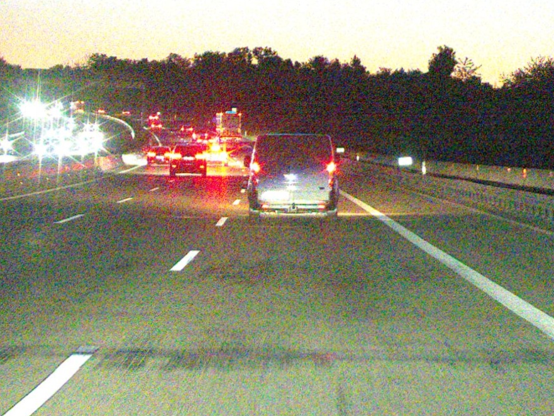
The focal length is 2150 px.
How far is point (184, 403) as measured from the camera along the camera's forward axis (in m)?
13.5

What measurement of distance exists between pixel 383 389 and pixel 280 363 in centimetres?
165

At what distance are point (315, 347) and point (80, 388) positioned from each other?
11.5ft

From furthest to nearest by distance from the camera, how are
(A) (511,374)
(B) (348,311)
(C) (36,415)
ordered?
(B) (348,311) → (A) (511,374) → (C) (36,415)

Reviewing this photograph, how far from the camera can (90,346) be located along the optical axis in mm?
17161

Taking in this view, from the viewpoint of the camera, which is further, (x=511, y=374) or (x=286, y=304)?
(x=286, y=304)

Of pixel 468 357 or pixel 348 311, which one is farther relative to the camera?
pixel 348 311

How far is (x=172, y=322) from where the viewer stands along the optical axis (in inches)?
774

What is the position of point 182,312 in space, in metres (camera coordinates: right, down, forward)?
(-0.92, 1.01, 20.98)

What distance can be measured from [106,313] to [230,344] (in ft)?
11.1

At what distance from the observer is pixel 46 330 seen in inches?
733

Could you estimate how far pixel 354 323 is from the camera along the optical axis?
19.8m

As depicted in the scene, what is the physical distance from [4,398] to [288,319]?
6.86 meters

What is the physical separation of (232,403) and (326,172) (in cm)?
3160

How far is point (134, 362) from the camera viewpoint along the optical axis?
1593 centimetres

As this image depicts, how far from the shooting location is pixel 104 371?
15.3 metres

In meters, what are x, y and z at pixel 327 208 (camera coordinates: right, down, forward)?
(1.05, 0.00, 45.10)

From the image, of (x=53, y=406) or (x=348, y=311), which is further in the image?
(x=348, y=311)

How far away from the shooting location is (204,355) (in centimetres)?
1658

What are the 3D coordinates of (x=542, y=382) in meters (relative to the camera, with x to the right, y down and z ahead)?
(1.85, 1.20, 14.94)

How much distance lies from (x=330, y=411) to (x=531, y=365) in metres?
3.35

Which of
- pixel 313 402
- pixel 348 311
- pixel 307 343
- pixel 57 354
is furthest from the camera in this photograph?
pixel 348 311

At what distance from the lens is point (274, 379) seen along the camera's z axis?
49.0ft
